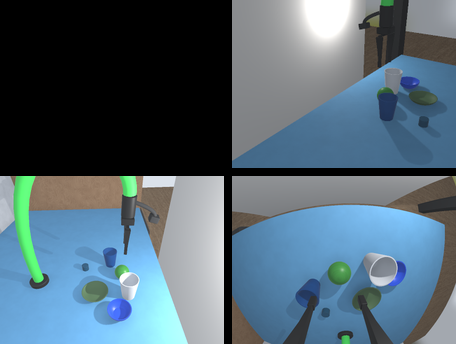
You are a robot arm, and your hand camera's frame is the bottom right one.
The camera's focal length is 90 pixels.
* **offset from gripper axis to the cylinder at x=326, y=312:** 41 millimeters to the left, 186 millimeters down
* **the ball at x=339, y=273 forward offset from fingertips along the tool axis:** 108 millimeters
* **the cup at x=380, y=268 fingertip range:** 201 millimeters
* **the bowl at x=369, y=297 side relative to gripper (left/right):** Right
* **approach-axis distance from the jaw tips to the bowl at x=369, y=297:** 178 millimeters
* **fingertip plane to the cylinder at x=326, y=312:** 158 millimeters
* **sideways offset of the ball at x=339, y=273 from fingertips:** 6 millimeters to the right
